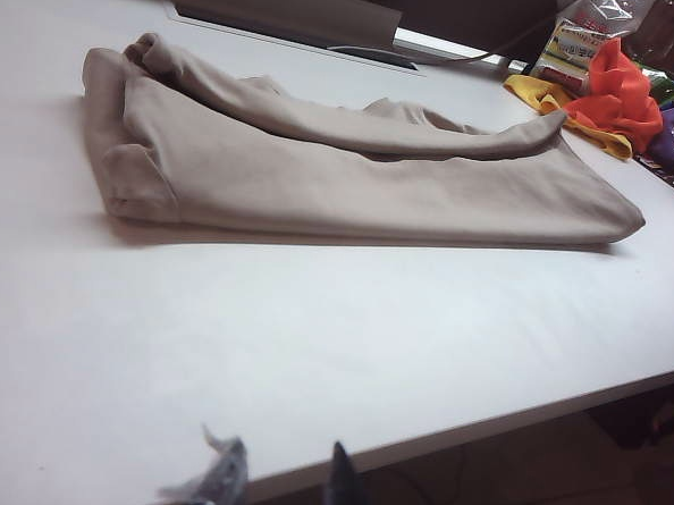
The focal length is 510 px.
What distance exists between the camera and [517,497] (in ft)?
3.426

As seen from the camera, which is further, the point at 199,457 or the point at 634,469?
the point at 634,469

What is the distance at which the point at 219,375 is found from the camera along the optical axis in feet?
0.847

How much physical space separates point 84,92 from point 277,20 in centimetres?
42.0

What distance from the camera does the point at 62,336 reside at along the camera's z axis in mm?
244

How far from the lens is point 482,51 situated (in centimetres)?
93.3

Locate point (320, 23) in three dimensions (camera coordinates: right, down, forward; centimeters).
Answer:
(-2.4, -33.8, 76.3)

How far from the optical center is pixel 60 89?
40.2cm

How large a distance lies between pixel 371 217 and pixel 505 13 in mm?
679

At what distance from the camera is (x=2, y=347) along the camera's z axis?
9.01 inches

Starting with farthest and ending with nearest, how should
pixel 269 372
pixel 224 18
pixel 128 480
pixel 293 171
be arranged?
pixel 224 18
pixel 293 171
pixel 269 372
pixel 128 480

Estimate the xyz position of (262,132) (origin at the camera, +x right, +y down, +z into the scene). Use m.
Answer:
(-0.057, -0.092, 0.396)

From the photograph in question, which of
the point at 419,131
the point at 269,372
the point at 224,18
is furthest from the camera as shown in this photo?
the point at 224,18

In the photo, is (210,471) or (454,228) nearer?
(210,471)

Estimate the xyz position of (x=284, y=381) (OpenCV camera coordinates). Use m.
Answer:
(-0.028, 0.068, 0.268)

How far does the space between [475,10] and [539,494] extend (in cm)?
94.7

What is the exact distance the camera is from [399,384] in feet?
0.969

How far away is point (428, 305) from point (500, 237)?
5.77 inches

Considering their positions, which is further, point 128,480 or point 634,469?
point 634,469

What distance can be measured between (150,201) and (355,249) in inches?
5.87

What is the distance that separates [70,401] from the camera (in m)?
0.222

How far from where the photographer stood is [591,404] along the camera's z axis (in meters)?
0.350

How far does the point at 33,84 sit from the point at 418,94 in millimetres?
468
